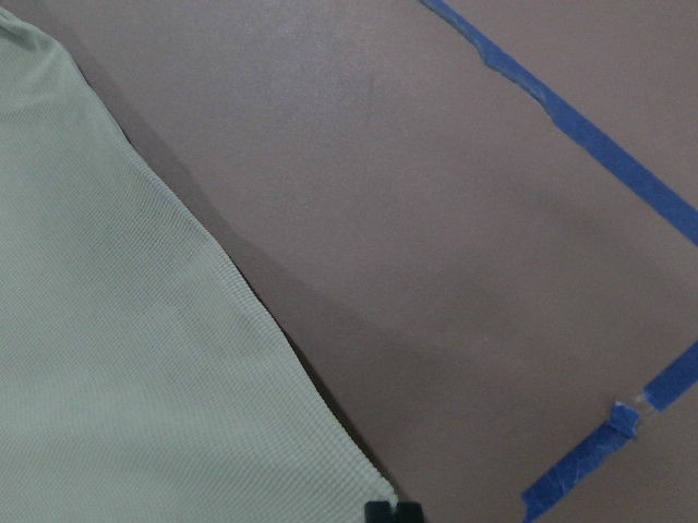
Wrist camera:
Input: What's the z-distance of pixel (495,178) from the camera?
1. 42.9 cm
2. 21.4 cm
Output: 2
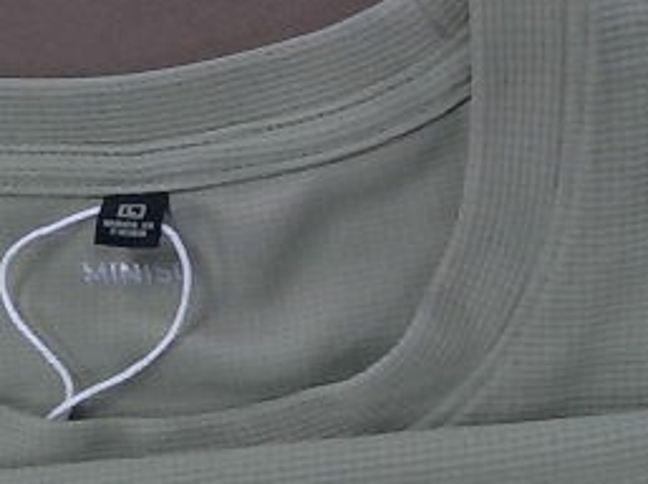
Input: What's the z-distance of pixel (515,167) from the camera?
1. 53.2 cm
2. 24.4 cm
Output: 2
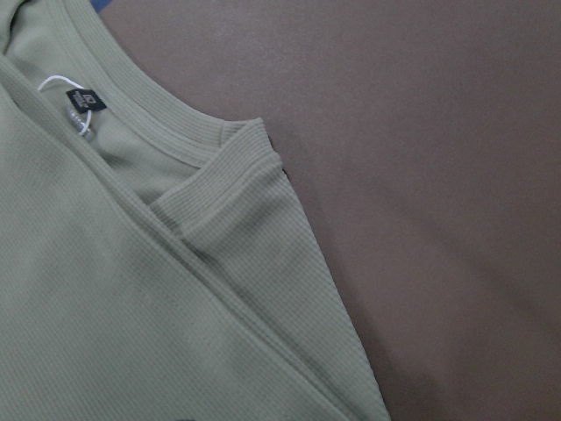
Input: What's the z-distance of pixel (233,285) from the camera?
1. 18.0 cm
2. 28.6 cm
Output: 1
